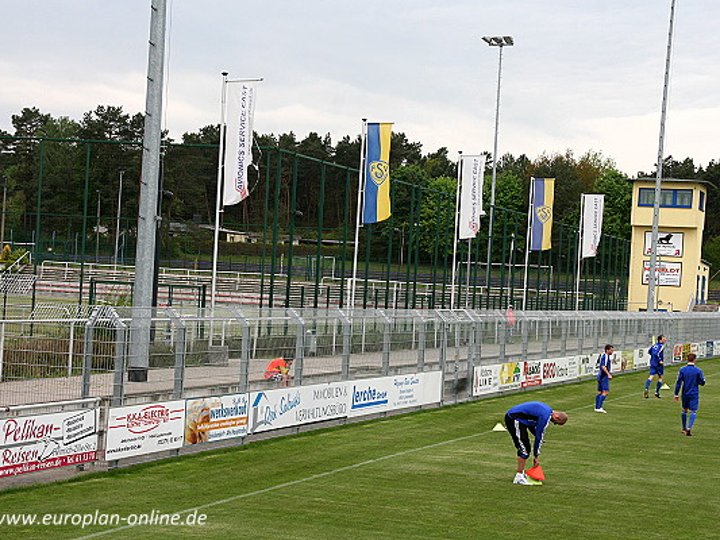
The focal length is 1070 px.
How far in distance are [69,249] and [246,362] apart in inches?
1574

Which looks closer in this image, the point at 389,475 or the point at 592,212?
the point at 389,475

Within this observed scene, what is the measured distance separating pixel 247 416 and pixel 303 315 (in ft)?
9.56

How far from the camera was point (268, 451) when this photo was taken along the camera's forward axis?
1842cm

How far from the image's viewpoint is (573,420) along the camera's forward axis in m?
25.6

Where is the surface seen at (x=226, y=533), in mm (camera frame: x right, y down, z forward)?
(-1472, 2908, 11770)

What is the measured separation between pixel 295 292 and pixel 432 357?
96.8 ft

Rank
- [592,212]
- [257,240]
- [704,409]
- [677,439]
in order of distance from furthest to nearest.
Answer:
[257,240], [592,212], [704,409], [677,439]

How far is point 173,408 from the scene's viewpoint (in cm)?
1701

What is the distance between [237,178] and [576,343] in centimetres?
1660

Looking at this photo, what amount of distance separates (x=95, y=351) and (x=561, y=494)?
281 inches

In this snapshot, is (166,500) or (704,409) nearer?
(166,500)

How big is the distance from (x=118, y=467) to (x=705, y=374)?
1398 inches

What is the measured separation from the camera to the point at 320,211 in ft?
125

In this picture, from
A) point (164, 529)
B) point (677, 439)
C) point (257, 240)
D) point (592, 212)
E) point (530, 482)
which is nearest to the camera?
point (164, 529)

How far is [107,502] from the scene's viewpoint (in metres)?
13.4

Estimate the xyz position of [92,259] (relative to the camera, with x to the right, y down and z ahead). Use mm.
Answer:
(-14753, -559, 59030)

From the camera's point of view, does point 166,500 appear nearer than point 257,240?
Yes

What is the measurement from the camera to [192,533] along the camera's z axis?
11.7 m

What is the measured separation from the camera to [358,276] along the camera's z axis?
261 feet

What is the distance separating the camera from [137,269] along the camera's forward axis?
2024 cm

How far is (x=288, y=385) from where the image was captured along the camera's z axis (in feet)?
67.6

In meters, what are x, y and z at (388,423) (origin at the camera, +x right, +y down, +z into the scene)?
(0.62, 3.37, 23.48)
